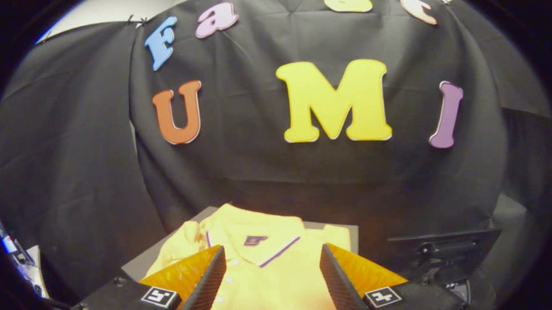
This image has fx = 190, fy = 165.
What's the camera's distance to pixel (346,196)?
65.0 cm

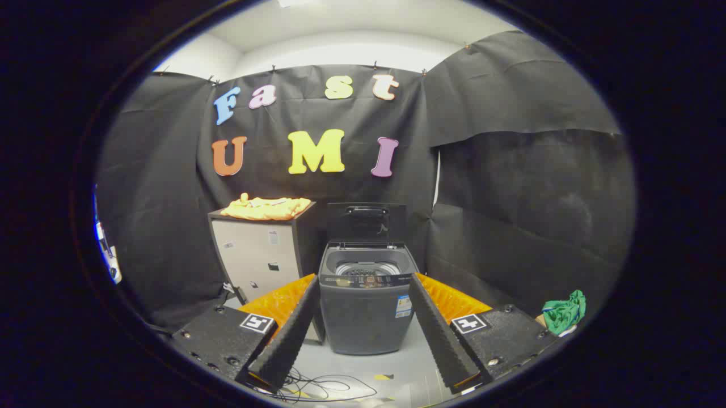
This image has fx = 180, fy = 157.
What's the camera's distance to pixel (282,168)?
105.8 cm

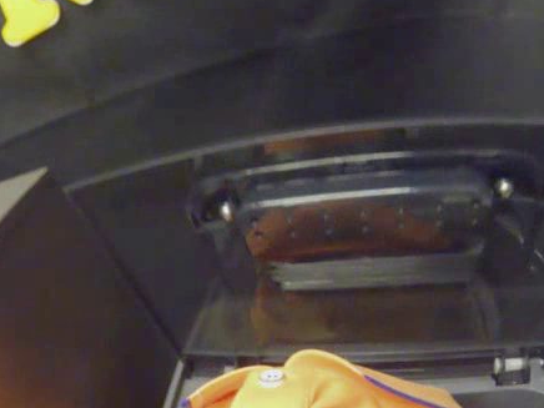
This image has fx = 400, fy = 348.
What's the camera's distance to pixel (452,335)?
24.9 cm

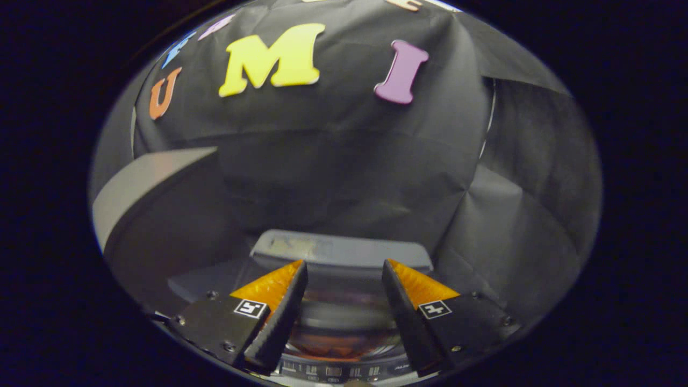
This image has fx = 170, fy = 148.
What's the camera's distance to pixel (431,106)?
43.4 cm

